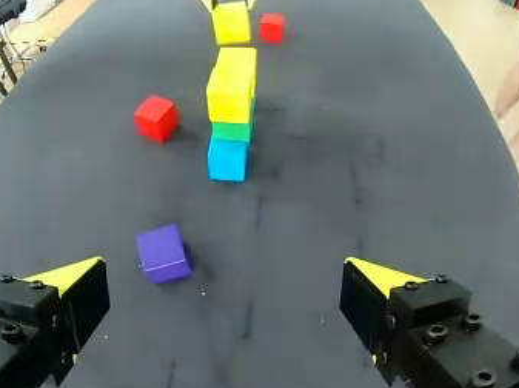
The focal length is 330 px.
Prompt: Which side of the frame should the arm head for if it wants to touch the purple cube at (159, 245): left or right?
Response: left

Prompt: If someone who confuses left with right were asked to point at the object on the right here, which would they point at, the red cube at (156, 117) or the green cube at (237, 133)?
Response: the red cube

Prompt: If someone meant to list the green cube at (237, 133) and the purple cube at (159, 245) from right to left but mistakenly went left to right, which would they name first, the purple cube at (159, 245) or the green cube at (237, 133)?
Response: the purple cube

